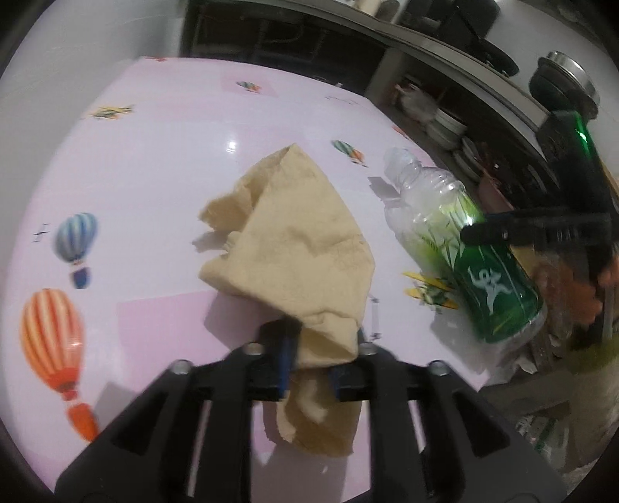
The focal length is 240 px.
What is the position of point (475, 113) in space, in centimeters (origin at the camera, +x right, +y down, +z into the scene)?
(91.2, -73.9, 93.3)

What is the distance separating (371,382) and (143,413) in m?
0.072

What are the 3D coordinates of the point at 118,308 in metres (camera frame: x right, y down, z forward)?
(-0.111, 0.036, 0.100)

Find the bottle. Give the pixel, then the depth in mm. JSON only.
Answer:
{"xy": [491, 286], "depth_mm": 158}

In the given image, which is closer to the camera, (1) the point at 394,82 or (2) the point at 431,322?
(2) the point at 431,322

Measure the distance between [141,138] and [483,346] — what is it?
1.318ft

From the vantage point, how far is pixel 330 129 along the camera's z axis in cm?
30.8

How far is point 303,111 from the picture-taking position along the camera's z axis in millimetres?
318

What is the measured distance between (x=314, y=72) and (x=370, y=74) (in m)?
0.377

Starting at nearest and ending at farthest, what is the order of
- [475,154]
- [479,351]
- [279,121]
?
[479,351], [279,121], [475,154]

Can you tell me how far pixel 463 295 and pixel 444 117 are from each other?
90.5cm

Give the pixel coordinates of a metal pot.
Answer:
(565,77)

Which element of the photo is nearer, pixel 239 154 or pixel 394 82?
pixel 239 154

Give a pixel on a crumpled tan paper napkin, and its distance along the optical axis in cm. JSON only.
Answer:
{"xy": [298, 248], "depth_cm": 10.3}

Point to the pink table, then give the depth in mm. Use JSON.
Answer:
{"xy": [155, 174], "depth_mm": 161}

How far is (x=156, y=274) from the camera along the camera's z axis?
12.1 cm

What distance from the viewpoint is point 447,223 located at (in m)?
0.190

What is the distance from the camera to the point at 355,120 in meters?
0.365

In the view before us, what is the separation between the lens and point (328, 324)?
3.28 inches

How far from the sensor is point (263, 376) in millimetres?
69

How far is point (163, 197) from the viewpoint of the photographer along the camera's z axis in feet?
0.501
